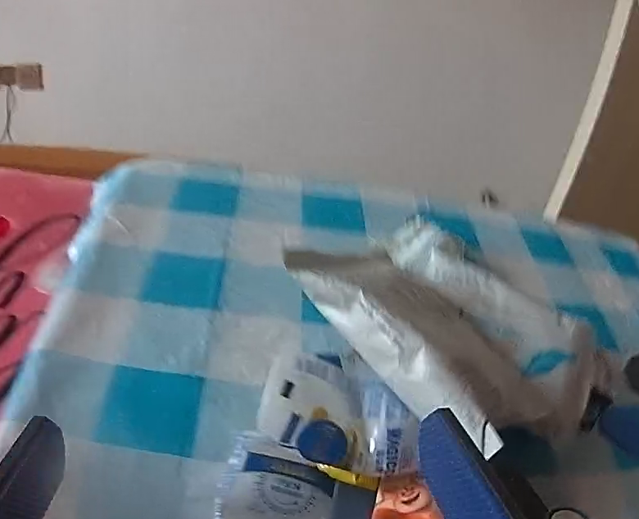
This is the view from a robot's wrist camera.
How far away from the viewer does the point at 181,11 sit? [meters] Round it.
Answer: 1.25
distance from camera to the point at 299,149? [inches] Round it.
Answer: 60
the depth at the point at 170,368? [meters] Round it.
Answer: 0.29
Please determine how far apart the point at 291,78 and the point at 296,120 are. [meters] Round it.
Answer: 0.13
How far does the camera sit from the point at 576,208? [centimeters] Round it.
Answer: 116
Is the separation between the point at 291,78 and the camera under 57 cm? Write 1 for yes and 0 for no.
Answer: 0
